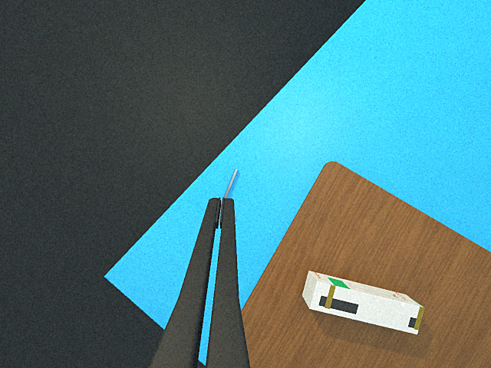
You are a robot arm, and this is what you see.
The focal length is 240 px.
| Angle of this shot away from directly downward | 3 deg |
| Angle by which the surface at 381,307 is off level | 0 deg |
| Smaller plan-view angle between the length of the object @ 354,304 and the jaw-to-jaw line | 14 deg |
